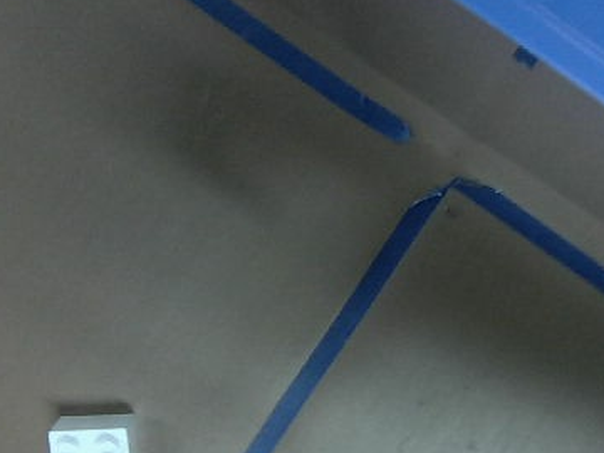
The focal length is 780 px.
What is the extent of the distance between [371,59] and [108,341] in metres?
0.151

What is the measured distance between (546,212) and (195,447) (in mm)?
175

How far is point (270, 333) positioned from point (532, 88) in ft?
0.467

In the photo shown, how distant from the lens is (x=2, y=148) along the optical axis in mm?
306

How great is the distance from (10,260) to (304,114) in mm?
125

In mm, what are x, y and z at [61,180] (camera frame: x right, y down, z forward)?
(-90, -17, 307)

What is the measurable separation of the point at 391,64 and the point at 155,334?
0.141 m

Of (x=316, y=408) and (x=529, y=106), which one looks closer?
(x=529, y=106)

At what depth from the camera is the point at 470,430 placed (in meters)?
0.327

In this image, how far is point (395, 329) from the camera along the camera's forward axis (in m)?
0.320

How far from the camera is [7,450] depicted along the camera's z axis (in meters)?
0.319

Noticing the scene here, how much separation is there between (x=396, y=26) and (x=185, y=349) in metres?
0.151

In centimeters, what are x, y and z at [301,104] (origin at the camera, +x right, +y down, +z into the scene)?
(0.0, -4.6, 30.4)

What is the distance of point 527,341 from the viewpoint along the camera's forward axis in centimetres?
32.1

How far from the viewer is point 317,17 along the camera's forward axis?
0.982 feet

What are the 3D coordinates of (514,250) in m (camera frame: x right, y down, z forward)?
(0.087, 0.010, 0.313)

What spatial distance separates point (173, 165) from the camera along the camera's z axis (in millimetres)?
307

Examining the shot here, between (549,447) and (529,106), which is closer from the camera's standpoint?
(529,106)

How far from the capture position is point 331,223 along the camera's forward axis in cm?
31.3

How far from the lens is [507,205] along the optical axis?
0.311 m
